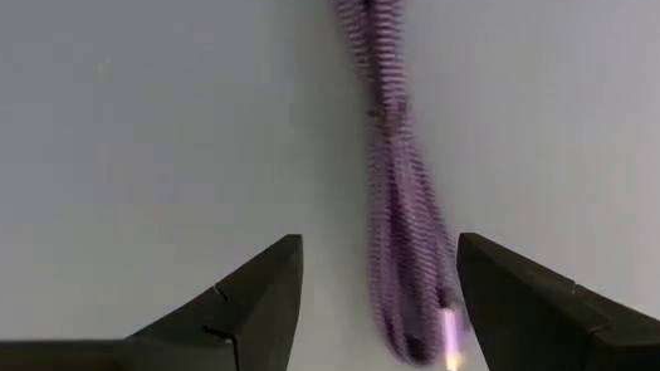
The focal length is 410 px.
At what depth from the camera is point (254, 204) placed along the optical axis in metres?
0.145

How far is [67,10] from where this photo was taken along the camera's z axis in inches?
5.42

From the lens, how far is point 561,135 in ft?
0.468

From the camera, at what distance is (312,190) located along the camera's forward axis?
0.144 m

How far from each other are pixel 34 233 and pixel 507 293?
15.3 cm

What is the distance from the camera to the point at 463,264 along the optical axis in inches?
4.04

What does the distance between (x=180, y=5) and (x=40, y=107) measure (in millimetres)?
58

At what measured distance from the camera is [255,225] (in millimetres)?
145

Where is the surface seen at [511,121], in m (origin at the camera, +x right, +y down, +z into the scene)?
(0.065, -0.023, 0.142)

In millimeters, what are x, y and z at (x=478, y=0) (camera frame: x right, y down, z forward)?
(52, -64, 138)

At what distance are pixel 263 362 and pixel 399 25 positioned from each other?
0.366 ft

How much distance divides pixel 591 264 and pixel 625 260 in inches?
0.54

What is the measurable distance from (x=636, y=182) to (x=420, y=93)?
0.291ft

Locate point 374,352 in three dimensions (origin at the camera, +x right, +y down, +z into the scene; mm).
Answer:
(17, 62, 150)

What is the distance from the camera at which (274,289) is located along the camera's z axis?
0.076m

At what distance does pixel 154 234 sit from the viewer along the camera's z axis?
0.478 feet

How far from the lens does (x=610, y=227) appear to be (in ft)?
0.479

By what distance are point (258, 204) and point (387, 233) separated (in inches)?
1.82
